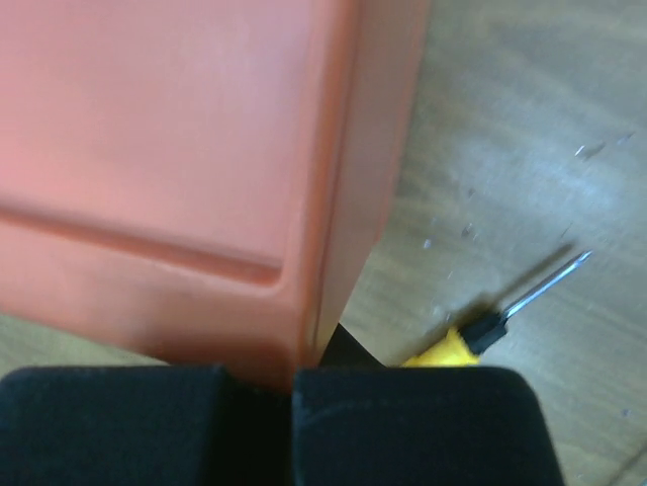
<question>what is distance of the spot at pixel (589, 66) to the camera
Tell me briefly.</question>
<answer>About 6.0 inches from the camera.</answer>
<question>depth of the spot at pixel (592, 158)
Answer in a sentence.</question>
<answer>It's about 6.3 inches away.</answer>
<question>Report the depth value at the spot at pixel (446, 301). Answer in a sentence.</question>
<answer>The camera is 7.5 inches from the spot at pixel (446, 301).</answer>
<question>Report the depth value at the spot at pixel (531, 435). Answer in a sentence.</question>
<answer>The camera is 1.2 inches from the spot at pixel (531, 435).</answer>
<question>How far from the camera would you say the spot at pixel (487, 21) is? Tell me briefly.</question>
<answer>Maybe 6.2 inches.</answer>
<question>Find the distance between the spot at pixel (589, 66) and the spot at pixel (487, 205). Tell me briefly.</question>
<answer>~2.5 inches</answer>
